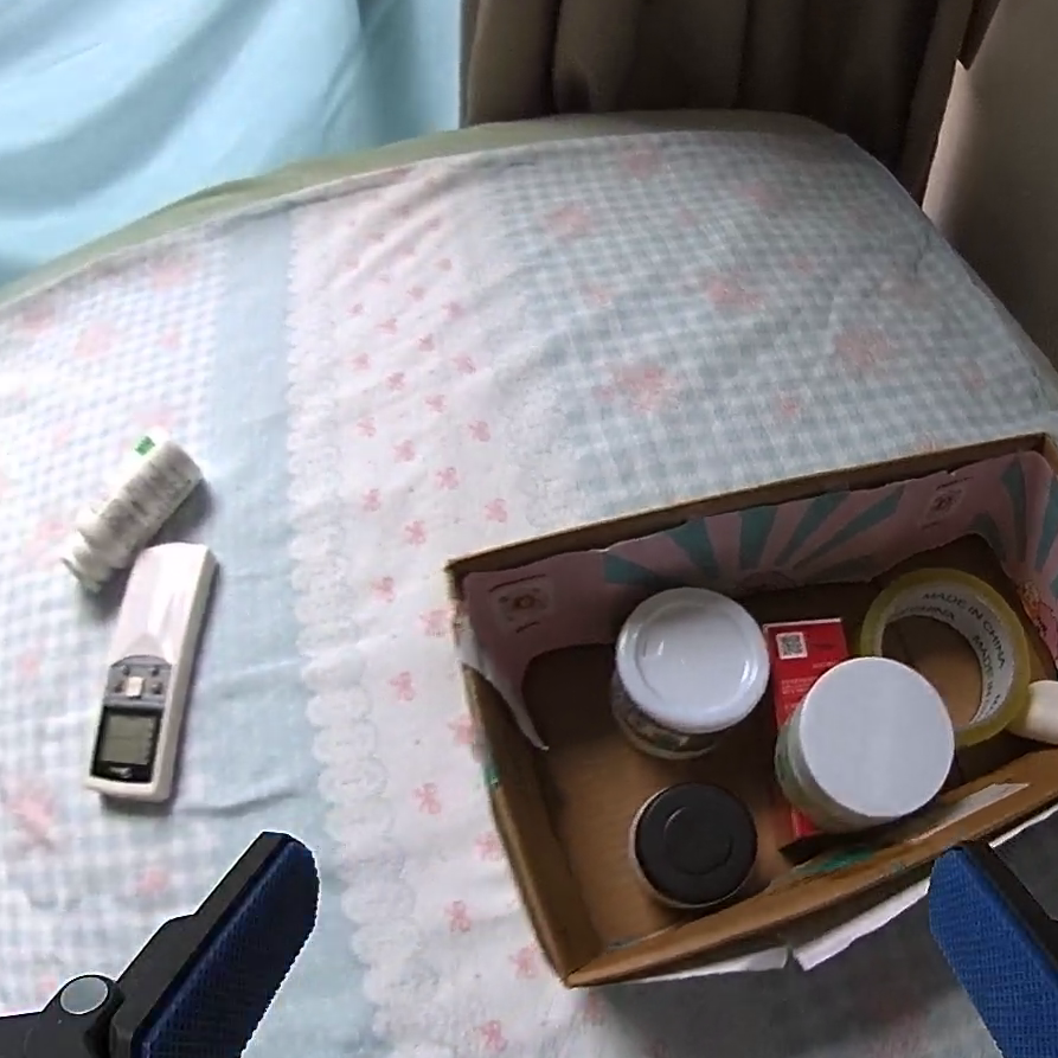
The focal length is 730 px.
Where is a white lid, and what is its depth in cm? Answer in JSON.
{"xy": [694, 661], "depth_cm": 32.6}
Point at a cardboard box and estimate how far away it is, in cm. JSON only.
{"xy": [1004, 511], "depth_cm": 38.3}
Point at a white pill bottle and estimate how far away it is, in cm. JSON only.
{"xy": [154, 479], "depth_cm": 37.6}
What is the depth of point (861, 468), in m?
0.32
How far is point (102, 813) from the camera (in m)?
0.33
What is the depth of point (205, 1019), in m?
0.07
